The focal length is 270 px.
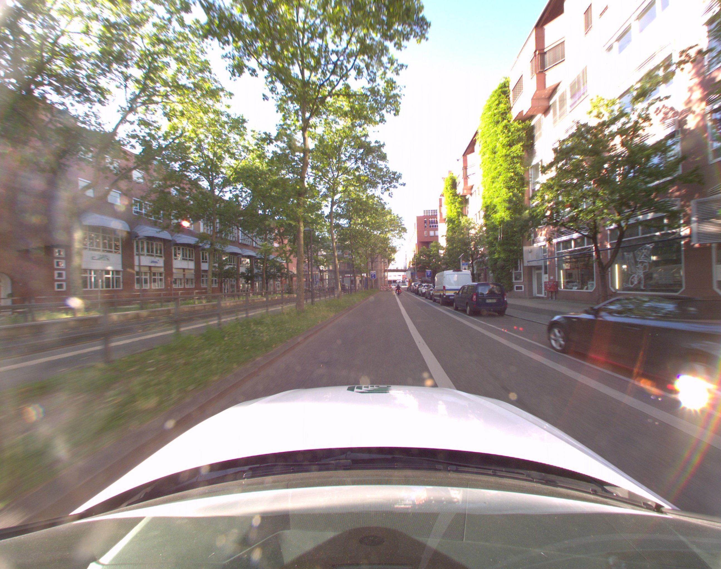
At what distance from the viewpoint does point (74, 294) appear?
83.4ft

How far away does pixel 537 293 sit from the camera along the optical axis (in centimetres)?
2362

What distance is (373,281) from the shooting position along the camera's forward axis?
6241 cm

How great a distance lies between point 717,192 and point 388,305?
15.5 metres

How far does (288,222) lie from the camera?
37.9 ft

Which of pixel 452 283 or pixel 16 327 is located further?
pixel 452 283

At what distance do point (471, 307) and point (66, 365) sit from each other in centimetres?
1267

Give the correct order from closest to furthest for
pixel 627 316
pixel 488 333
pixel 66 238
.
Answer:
1. pixel 627 316
2. pixel 488 333
3. pixel 66 238

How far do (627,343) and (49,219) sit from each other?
3678cm

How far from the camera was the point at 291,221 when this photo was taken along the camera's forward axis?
38.1 ft

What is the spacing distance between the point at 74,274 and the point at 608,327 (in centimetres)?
3798

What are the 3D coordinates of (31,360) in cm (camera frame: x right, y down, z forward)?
(-561, 129, 453)

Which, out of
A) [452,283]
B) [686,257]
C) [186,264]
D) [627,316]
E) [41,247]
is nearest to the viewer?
[627,316]

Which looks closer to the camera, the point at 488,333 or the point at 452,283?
the point at 488,333

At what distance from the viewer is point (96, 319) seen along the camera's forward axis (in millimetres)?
12050

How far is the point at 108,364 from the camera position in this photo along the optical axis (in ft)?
14.2

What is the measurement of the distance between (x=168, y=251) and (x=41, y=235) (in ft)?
45.7

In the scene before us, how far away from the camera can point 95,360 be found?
4.34 m

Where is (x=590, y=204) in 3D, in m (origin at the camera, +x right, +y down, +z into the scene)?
(10.69, -3.68, 12.81)

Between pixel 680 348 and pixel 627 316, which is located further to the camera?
pixel 627 316

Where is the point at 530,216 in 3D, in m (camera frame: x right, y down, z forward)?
(8.46, -3.36, 13.84)

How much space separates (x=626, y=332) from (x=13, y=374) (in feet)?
30.2

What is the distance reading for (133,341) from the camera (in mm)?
5876
